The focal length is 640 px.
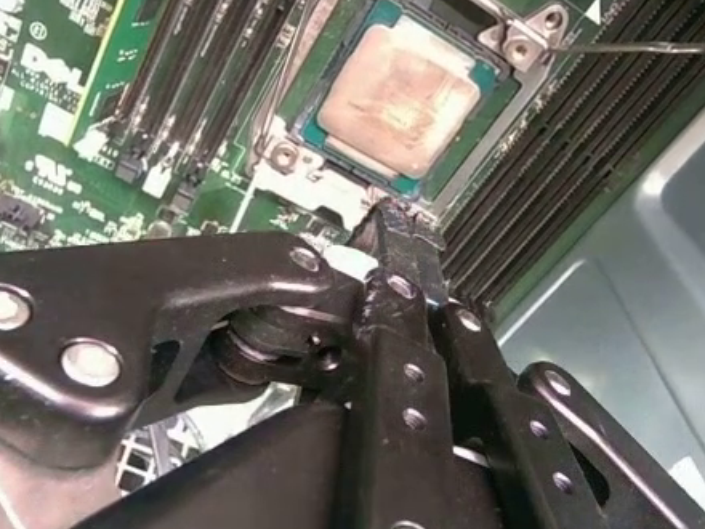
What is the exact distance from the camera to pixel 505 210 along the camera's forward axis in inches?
9.31

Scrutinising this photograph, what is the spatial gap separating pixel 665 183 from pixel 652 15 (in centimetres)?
5.7

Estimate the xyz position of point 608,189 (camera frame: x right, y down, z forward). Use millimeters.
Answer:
(94, -27, 233)

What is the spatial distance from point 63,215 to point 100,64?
0.084 metres

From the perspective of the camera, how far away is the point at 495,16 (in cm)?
20.0

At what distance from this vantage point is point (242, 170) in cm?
23.1

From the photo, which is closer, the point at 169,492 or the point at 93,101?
the point at 169,492

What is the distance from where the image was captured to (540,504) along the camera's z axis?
0.253 feet

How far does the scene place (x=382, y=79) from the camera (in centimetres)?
20.4

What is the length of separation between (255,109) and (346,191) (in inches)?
1.66

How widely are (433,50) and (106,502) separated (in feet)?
0.560

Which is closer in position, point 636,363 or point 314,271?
point 314,271

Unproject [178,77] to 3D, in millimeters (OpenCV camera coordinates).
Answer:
(-57, -61, 209)

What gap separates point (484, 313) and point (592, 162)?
70 millimetres

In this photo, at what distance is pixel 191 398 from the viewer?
0.332 feet

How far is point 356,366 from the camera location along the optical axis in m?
0.096

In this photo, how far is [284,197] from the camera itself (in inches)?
9.03

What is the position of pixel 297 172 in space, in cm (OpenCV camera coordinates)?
(-1.9, -3.2, 22.4)

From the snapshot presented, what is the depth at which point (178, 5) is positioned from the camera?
196 millimetres

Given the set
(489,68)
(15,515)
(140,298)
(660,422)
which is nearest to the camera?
(15,515)

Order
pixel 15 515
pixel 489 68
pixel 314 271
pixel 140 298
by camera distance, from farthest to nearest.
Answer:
1. pixel 489 68
2. pixel 314 271
3. pixel 140 298
4. pixel 15 515

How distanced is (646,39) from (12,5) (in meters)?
0.200

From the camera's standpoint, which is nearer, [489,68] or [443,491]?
[443,491]
